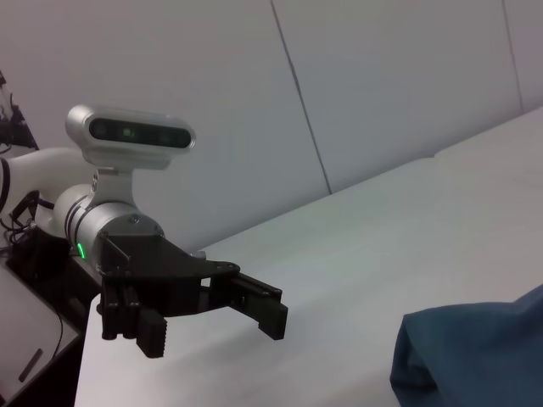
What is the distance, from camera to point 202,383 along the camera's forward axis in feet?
1.671

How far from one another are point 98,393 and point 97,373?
0.150 feet

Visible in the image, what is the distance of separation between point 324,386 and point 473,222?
296mm

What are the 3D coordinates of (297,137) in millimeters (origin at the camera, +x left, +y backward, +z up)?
(-36, -871, 116)

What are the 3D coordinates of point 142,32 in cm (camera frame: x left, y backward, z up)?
(19.8, -76.6, 25.6)

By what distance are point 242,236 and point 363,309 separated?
356 mm

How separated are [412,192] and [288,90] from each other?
0.259 m

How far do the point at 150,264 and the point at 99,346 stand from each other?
0.334 metres

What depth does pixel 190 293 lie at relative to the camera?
1.251ft

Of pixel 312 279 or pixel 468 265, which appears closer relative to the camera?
pixel 468 265

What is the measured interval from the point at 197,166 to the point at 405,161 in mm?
371

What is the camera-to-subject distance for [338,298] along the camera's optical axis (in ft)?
1.867

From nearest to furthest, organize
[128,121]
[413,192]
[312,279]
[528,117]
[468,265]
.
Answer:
[128,121] < [468,265] < [312,279] < [413,192] < [528,117]

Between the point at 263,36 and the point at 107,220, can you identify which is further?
the point at 263,36

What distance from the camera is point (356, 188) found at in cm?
87.7

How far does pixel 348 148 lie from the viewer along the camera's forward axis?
898 millimetres

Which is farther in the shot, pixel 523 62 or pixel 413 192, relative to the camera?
pixel 523 62

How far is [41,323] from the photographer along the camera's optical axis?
153.3 cm

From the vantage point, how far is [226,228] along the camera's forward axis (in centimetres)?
88.3

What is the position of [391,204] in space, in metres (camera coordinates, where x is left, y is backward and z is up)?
(-0.171, -0.762, 0.002)

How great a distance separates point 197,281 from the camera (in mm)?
383

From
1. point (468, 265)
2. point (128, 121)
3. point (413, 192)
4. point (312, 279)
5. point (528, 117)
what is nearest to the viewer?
point (128, 121)

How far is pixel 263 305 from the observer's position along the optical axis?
0.388 metres
